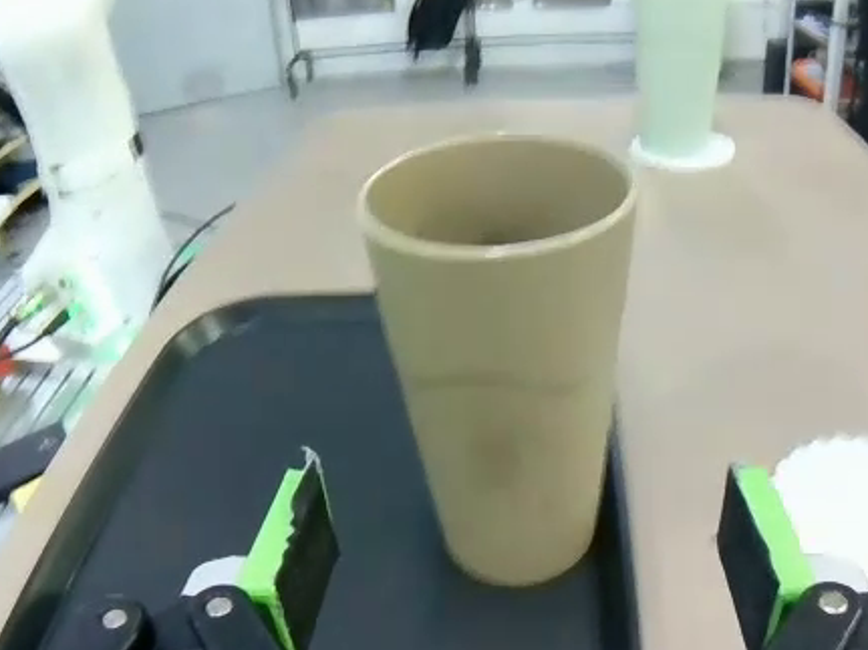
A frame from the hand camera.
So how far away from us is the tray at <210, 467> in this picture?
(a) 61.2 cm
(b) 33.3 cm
(b)
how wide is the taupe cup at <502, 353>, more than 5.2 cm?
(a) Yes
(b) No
(a)
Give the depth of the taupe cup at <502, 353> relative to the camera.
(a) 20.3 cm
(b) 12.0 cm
(a)
